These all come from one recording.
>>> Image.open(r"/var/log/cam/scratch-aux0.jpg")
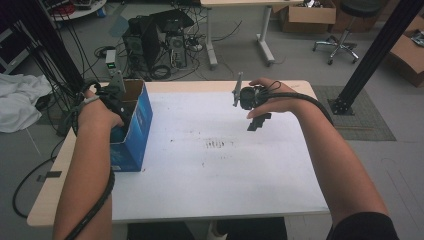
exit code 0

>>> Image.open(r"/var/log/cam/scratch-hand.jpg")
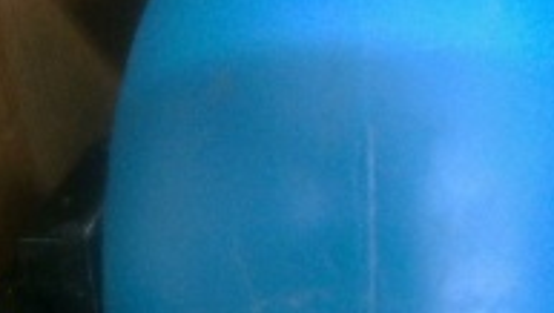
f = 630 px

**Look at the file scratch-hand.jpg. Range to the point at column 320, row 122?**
65 mm

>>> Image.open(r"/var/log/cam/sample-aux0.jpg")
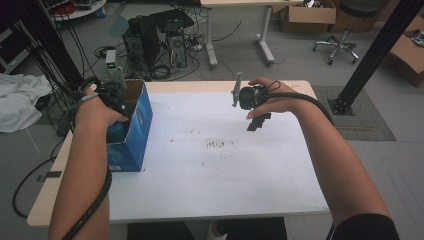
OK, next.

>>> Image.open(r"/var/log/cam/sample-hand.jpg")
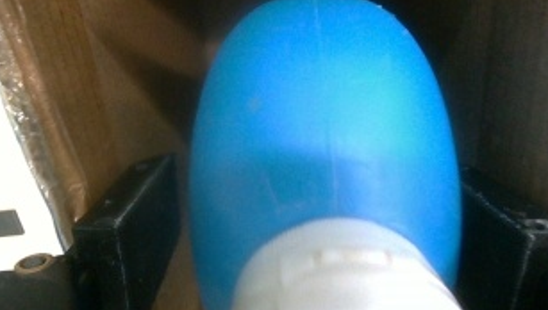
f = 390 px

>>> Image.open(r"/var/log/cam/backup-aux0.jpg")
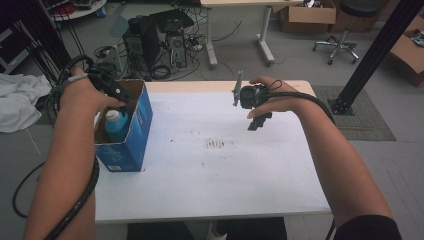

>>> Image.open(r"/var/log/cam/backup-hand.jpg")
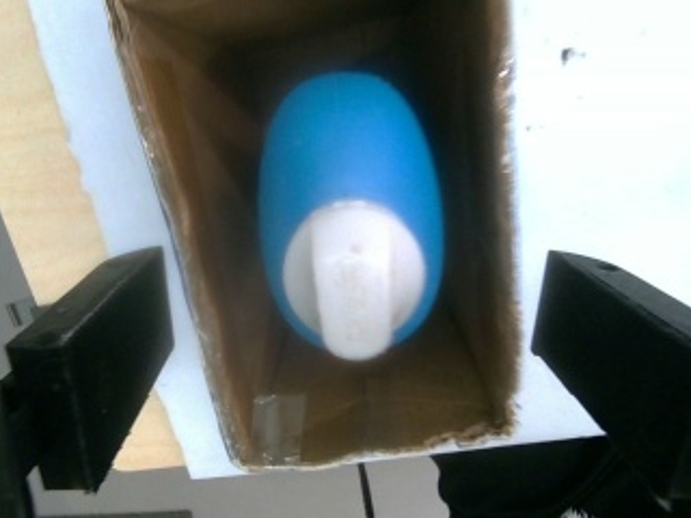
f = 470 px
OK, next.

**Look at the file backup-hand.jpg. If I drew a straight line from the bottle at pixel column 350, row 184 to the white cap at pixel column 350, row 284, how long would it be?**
30 mm

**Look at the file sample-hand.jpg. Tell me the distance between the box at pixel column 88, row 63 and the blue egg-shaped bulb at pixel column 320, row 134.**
57 mm

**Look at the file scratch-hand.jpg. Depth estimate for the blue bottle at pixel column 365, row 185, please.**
65 mm

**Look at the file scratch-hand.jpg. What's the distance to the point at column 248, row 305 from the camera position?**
66 mm

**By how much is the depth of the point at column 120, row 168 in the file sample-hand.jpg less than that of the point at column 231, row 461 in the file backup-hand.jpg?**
79 mm

